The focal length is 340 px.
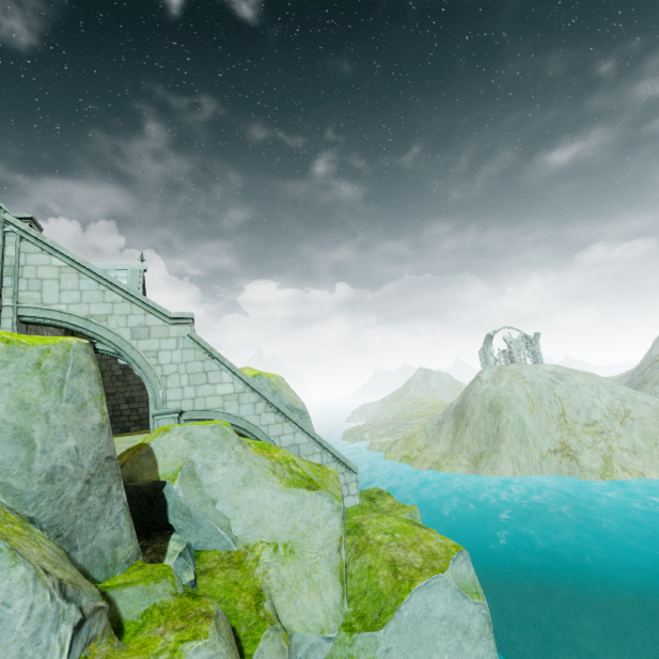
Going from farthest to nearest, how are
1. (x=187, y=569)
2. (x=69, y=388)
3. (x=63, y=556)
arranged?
(x=187, y=569), (x=69, y=388), (x=63, y=556)

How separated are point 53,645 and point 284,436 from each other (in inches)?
321

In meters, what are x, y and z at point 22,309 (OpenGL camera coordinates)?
(-8.38, 0.53, -9.31)

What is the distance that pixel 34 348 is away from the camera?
473cm

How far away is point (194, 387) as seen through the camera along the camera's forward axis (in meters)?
10.4

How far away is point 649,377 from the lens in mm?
32288

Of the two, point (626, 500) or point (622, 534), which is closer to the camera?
point (622, 534)

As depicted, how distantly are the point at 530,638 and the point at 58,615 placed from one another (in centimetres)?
2460

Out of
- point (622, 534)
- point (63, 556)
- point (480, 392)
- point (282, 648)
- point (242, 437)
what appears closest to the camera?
point (63, 556)

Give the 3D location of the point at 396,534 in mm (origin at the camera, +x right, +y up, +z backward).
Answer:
(1634, -5003, -8262)

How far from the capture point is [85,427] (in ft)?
15.6

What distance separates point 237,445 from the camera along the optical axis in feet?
27.8

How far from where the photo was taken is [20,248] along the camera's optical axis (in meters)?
9.59

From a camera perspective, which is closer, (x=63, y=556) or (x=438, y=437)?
(x=63, y=556)

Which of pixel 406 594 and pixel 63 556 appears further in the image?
pixel 406 594

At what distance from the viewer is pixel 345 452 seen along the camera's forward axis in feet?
183

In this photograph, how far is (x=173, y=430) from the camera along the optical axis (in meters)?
8.23

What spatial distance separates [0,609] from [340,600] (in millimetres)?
5935

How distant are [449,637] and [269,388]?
33.7ft

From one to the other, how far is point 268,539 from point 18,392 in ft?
18.2

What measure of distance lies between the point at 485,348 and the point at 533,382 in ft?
105

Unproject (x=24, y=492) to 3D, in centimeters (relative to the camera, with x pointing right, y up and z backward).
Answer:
(-353, -190, -391)

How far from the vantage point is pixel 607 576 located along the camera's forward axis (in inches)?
749
